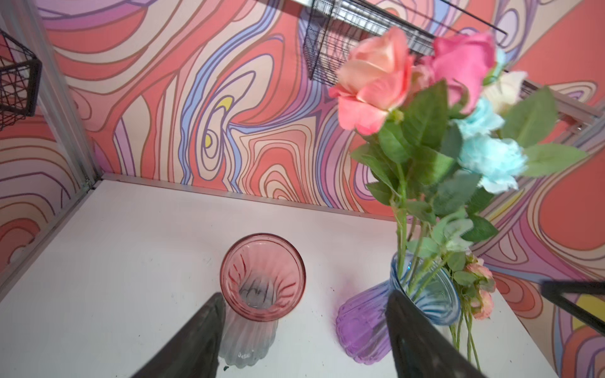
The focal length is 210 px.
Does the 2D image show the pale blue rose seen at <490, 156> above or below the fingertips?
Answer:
In the 2D image, the pale blue rose seen at <490, 156> is above the fingertips.
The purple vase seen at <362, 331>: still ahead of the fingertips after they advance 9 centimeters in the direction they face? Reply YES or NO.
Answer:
YES.
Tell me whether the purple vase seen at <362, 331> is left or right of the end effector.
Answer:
Right, as far as I can tell.
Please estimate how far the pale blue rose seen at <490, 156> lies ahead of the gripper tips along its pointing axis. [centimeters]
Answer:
About 13.5 centimeters, forward only.
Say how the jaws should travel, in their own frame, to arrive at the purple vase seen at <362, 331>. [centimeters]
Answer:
Move 10.3 centimeters to the right, 28.8 centimeters down and 15.9 centimeters forward.
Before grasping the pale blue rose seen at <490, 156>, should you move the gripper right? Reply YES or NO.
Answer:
YES.
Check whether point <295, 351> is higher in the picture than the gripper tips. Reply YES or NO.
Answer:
NO.
